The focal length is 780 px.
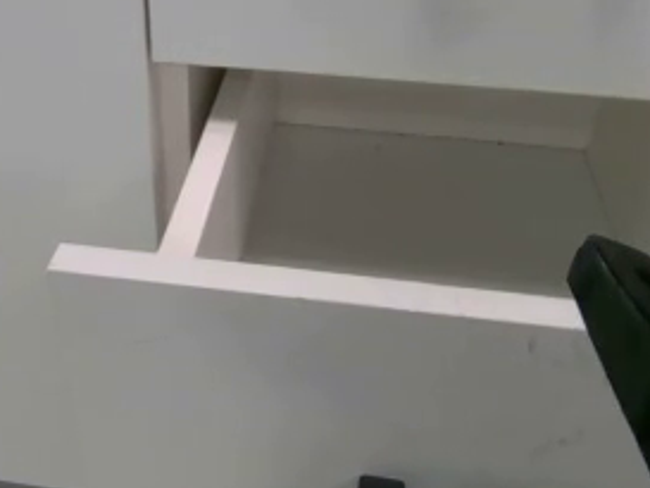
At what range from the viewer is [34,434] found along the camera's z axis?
61.6 centimetres

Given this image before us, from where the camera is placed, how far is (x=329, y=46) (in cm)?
42.2

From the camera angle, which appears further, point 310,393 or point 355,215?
point 355,215

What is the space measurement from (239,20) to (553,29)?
0.158 meters

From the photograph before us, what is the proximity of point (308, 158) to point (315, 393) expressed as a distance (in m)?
0.386

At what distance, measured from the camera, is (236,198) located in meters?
0.487

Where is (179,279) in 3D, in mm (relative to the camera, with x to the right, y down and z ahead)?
(-53, 13, 278)

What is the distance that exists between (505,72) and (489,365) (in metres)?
0.191

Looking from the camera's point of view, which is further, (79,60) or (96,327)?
(79,60)

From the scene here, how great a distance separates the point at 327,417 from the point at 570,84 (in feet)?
0.745

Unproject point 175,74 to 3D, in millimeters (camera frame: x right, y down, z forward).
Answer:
(-84, -94, 435)

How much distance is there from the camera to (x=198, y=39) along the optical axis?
422 millimetres

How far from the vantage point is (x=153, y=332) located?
29.2 cm

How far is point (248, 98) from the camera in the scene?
0.490 m

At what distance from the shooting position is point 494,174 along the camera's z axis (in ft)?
2.223

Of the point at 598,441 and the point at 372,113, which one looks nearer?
the point at 598,441

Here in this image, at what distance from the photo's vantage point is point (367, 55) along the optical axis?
1.391 feet

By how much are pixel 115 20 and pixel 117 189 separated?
105 mm

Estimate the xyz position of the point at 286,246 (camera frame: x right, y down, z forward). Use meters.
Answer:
(-0.030, 0.002, 0.585)

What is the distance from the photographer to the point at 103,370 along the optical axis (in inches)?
12.07

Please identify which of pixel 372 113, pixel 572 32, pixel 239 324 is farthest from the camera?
pixel 372 113

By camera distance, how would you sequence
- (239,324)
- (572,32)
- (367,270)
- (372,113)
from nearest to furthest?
(239,324) < (572,32) < (367,270) < (372,113)

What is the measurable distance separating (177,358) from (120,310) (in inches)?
1.21
